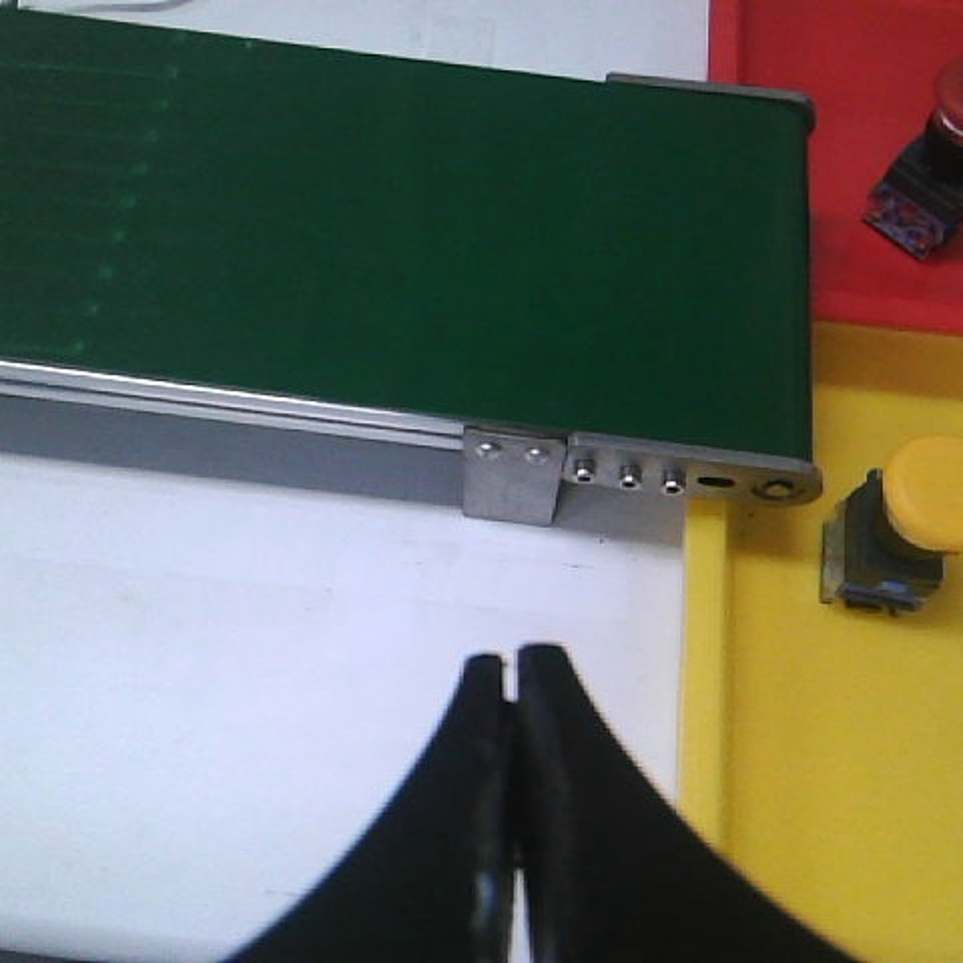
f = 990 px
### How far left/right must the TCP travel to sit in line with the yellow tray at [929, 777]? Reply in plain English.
From here, 13.7cm right.

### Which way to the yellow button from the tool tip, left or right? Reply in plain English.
I'd say right.

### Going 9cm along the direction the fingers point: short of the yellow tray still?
Yes.

